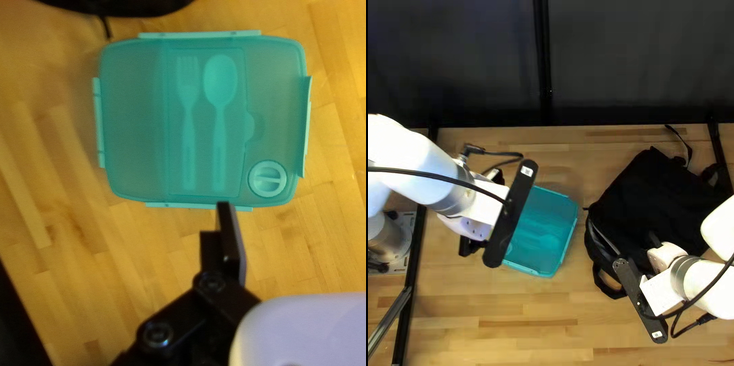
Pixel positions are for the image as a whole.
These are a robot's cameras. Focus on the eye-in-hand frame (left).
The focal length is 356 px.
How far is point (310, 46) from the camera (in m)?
0.43
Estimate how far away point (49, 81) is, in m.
0.49
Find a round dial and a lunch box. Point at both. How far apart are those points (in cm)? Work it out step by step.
Round dial: at (267, 178), depth ~ 39.9 cm
Lunch box: at (139, 122), depth ~ 41.4 cm
Difference across the image ~ 16.0 cm
Depth difference = 41.4 - 39.9 = 1.5 cm
Straight-line distance = sqrt(difference across the image**2 + depth difference**2) = sqrt(16.0**2 + 1.5**2) = 16.1 cm
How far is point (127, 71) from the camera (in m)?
0.41
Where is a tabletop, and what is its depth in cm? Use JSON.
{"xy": [71, 285], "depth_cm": 57.5}
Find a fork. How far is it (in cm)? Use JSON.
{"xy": [189, 122], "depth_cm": 40.0}
